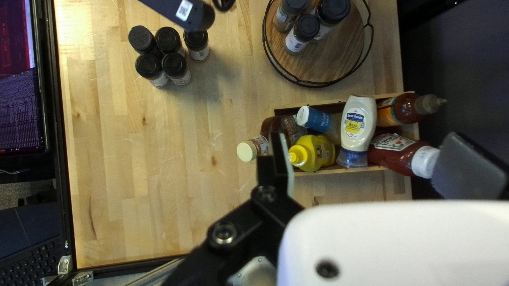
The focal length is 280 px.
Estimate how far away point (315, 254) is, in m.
0.076
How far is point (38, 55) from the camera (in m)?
0.566
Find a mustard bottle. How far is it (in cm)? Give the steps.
Position in the image: (311, 153)
Endpoints: (308, 134), (315, 170)
Span in the image = √((315 - 308)² + (170 - 134)²) = 37 px
Real span ≈ 7.1 cm
Distance from the camera = focal length · real span / span in the image = 280 · 7.1 / 37 = 53.7 cm
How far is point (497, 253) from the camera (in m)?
0.069
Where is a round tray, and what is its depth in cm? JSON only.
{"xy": [333, 56], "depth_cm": 62.0}
